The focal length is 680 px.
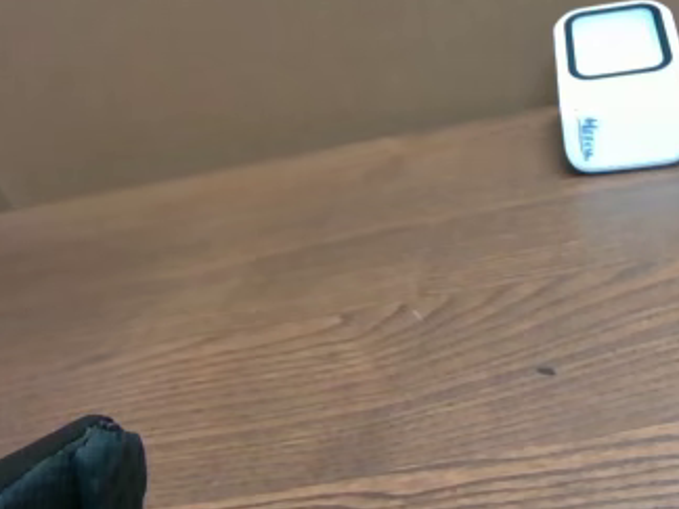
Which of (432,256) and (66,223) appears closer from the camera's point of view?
(432,256)

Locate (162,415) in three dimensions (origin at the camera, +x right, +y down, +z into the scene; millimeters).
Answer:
(-94, 87, 398)

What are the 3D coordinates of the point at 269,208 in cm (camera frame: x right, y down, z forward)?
(-5.5, -3.8, 57.4)

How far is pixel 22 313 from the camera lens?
1.782ft

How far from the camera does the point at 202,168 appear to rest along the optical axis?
0.72 metres

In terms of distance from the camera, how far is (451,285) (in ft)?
1.37

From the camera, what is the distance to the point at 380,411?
1.143 ft

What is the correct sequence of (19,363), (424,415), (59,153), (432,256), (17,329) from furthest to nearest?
(59,153), (17,329), (19,363), (432,256), (424,415)

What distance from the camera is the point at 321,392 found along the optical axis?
0.37m

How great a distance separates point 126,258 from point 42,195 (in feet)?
0.85

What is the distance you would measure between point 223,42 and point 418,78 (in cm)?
18.0

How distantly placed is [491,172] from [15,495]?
0.47 m

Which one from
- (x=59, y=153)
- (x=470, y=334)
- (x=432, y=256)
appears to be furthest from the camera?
(x=59, y=153)

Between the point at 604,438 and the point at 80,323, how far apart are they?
1.195ft

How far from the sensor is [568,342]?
34.5 centimetres

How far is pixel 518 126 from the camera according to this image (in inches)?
22.76

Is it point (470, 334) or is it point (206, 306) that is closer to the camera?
point (470, 334)

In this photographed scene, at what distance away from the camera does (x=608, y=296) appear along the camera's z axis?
364 millimetres

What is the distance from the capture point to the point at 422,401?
1.129 ft

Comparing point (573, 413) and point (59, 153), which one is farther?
point (59, 153)

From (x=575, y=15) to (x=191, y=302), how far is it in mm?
358

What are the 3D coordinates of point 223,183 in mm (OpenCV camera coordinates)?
(-103, -66, 646)

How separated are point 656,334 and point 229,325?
0.26 metres
